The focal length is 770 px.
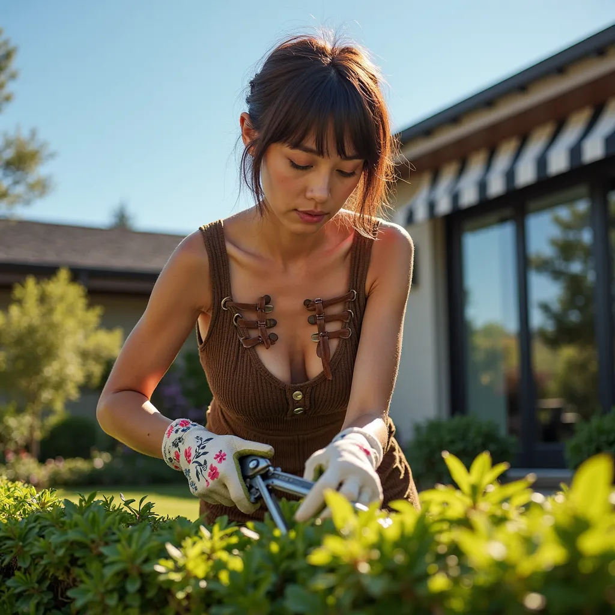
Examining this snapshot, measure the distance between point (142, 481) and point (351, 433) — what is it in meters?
9.49

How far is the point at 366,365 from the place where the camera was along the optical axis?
1.86 meters

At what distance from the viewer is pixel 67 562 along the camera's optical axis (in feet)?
4.26

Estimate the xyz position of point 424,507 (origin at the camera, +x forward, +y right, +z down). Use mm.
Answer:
(989, 151, 257)

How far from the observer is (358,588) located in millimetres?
818

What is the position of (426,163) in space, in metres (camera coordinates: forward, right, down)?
(8.71, 1.34, -1.63)

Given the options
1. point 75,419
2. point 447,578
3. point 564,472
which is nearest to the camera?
point 447,578

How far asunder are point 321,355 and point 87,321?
1044cm

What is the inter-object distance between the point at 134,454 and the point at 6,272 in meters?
4.41

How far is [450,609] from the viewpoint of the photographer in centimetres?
76

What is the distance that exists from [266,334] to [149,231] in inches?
717

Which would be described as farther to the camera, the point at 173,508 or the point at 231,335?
the point at 173,508

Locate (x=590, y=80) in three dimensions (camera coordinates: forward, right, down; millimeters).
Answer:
(6402, 2356, -1891)

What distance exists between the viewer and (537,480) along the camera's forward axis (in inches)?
283

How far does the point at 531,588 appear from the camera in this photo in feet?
2.33

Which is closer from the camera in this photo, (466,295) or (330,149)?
(330,149)

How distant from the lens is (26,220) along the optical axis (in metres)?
18.4

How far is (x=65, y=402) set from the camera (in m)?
14.0

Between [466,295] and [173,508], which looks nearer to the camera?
[173,508]

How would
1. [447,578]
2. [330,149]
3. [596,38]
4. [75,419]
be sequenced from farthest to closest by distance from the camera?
[75,419]
[596,38]
[330,149]
[447,578]

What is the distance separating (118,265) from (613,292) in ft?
35.9

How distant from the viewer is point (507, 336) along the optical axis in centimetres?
830

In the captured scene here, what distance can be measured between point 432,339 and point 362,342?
23.0 feet
